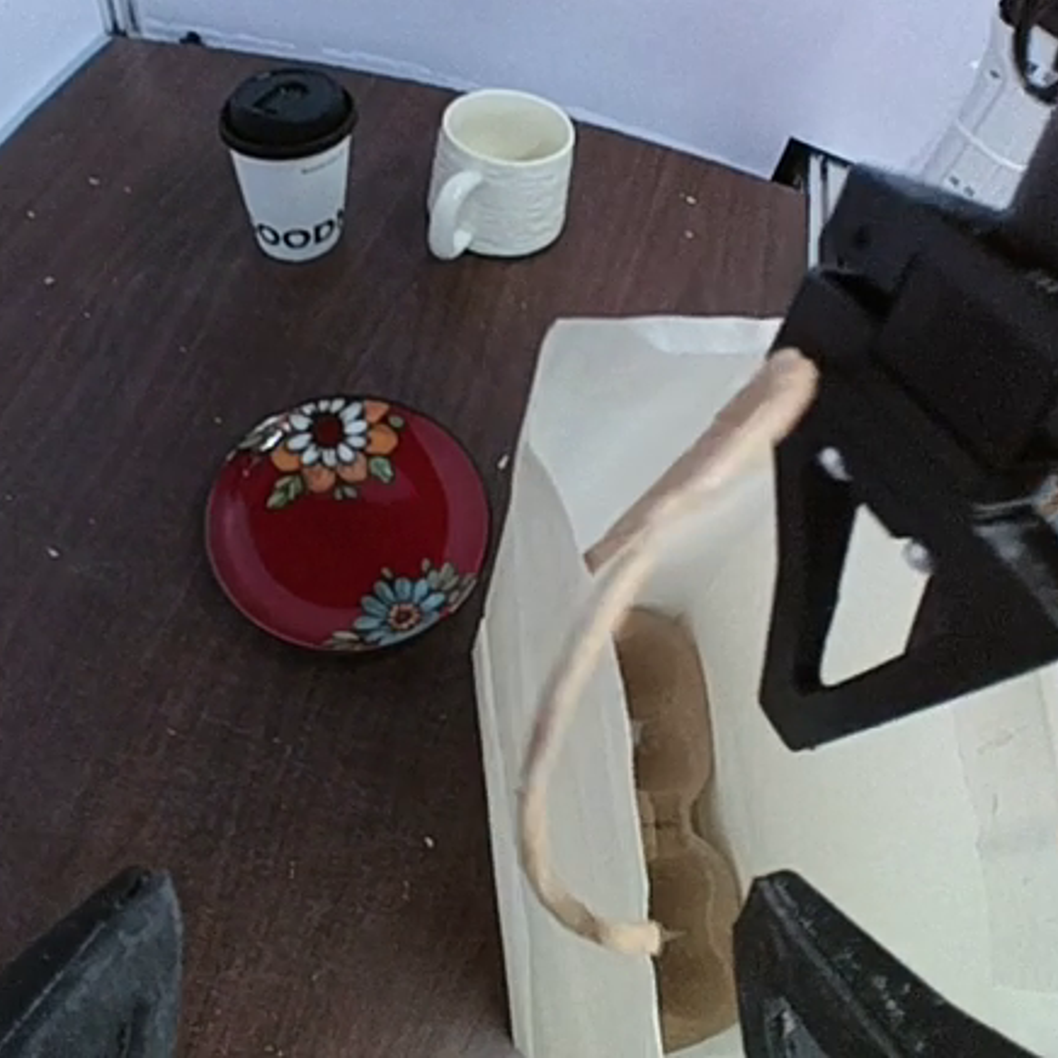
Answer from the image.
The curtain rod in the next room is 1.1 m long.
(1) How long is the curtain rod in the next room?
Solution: The curtain rod is 1.1 m long.
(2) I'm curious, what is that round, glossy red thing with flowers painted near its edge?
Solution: It's a decorated plate.
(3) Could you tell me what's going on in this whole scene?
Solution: A dark wooden table holds a white takeaway cup with a black lid, a cream mug and a red plate decorated with flowers. Beside them is an open white paper bag with a twisted handle and a brown cardboard piece inside. Black gripper parts reach in from the right and the bottom.
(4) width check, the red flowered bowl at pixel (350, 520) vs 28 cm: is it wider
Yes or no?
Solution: no
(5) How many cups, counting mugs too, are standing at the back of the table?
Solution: Two cups
